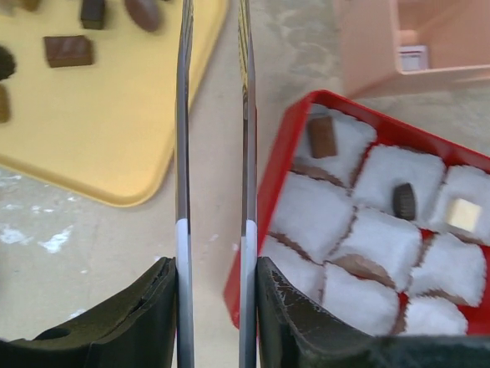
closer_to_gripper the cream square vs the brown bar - The brown bar.
